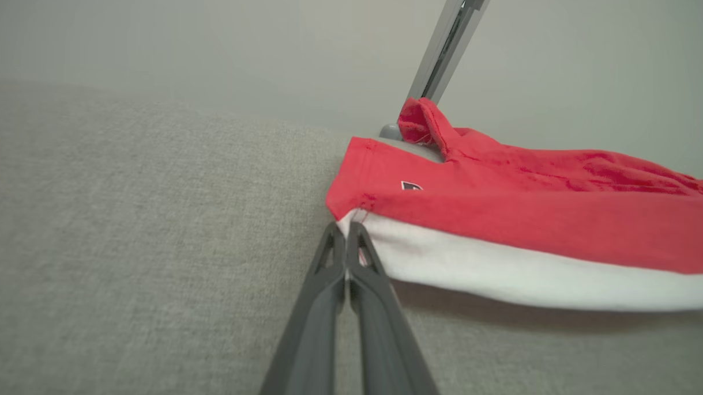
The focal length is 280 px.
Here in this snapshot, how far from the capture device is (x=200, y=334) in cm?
9.9

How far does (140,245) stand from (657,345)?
0.281 meters

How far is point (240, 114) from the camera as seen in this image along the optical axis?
0.244 m

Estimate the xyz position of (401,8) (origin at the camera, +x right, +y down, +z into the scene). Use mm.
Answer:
(82, -310, 471)

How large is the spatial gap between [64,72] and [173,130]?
49.3 centimetres

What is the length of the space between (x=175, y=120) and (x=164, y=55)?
14.79 inches

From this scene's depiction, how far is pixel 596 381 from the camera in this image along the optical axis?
0.123m

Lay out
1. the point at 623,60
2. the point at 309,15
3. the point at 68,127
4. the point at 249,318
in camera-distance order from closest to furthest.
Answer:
the point at 249,318
the point at 68,127
the point at 309,15
the point at 623,60

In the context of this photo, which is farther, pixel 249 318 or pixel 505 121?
pixel 505 121

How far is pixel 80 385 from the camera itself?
0.259 feet

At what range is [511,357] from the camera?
0.401 ft

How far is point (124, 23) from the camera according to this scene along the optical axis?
17.33 inches

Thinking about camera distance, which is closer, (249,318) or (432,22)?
(249,318)

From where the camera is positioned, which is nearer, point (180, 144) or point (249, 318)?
point (249, 318)

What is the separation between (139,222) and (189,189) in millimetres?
32

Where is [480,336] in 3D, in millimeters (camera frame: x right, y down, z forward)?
(60, 65, 127)

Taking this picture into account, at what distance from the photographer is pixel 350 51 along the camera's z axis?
0.507m

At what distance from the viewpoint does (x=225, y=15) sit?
17.75 inches

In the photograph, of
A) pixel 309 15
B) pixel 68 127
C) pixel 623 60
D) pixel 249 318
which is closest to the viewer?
pixel 249 318

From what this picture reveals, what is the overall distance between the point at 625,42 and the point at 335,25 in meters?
0.556

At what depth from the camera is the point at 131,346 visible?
0.297 feet

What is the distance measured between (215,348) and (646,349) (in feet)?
0.729

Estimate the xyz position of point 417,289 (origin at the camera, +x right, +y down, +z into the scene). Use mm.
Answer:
(33, 46, 138)
